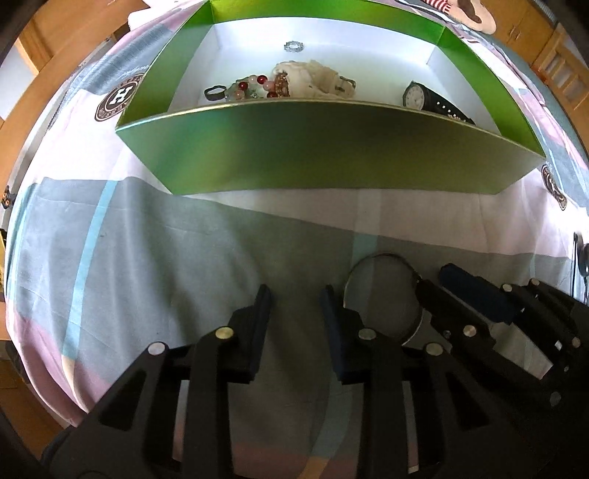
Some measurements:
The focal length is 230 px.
Checking: how far is the spot at pixel 152,219 from my camera right now? Answer in m. Answer in JSON. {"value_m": 0.130}
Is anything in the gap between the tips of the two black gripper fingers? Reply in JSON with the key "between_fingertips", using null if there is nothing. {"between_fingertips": null}
Farther one, the green box @ 324,147 or the black watch @ 416,98? Answer in JSON. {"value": "black watch"}
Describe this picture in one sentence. A black gripper is over a grey, pink and blue patterned cloth, with a thin round metal band near its right finger and an open green box ahead holding a watch, beads and other small items.
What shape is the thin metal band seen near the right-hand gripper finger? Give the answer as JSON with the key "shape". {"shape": "circle"}
camera to the spot at pixel 285,181 distance pls
Answer in m. Answer in JSON. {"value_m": 0.130}
Looking at this photo, what's the depth of the patterned sheet @ 147,258? Answer in m. Answer in JSON. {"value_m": 0.123}
